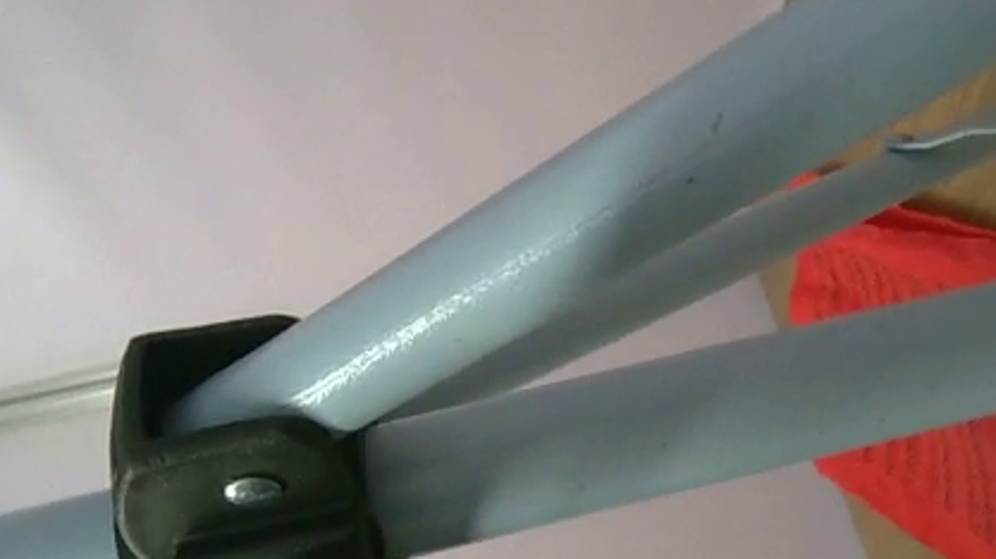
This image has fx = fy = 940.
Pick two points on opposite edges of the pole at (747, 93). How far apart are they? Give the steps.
Actual size ≈ 1.3 cm
Edge pixels: (722, 49), (795, 175)
Size in pixels = √((795 − 722)² + (175 − 49)²) = 146 px
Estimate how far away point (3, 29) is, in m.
0.530
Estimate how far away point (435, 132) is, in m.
0.698
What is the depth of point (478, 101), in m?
0.681
